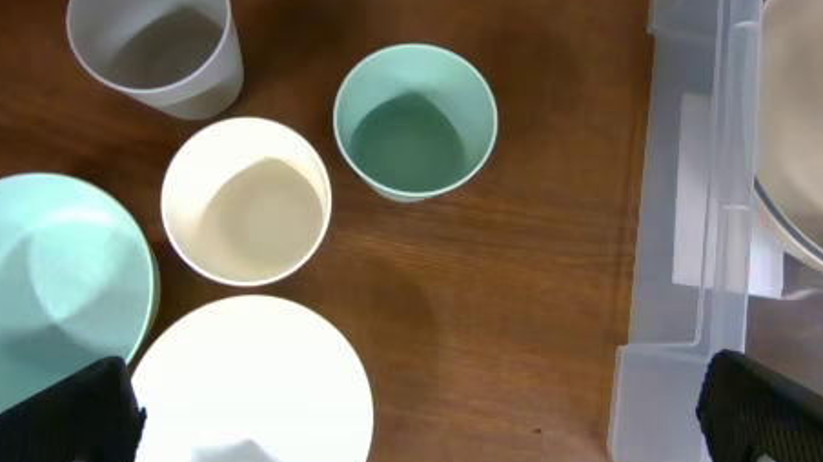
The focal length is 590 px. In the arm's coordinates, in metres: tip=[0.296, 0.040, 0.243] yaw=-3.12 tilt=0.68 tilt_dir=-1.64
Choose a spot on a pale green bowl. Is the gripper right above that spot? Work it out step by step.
Pale green bowl: pixel (30, 273)
Where the gripper would land: (388, 332)
Error right in the picture ~ -0.203 m
Error up in the picture ~ 0.029 m
Picture right, in the arm's axes = (cos(yaw), sin(yaw)) = (cos(-3.12), sin(-3.12)) = (-1.000, -0.022)
Picture up, in the arm's axes = (-sin(yaw), cos(yaw)) = (0.022, -1.000)
Move = error right * picture right + error up * picture up = -0.203 * (-1.000, -0.022) + 0.029 * (0.022, -1.000) = (0.204, -0.025) m
Target = tip + move = (0.296, 0.040) + (0.204, -0.025) = (0.500, 0.015) m
Length of the move = sqrt(0.204**2 + (-0.025)**2) = 0.206 m
Lined up (within 0.02 m)? 0.206 >= 0.02, so no
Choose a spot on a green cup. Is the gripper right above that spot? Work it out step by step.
Green cup: pixel (414, 102)
Where the gripper would land: (388, 332)
Error right in the picture ~ 0.011 m
Error up in the picture ~ 0.134 m
Picture right, in the arm's axes = (cos(yaw), sin(yaw)) = (cos(-3.12), sin(-3.12)) = (-1.000, -0.022)
Picture up, in the arm's axes = (-sin(yaw), cos(yaw)) = (0.022, -1.000)
Move = error right * picture right + error up * picture up = 0.011 * (-1.000, -0.022) + 0.134 * (0.022, -1.000) = (-0.008, -0.134) m
Target = tip + move = (0.296, 0.040) + (-0.008, -0.134) = (0.288, -0.094) m
Length of the move = sqrt((-0.008)**2 + (-0.134)**2) = 0.134 m
Lined up (within 0.02 m)? 0.134 >= 0.02, so no
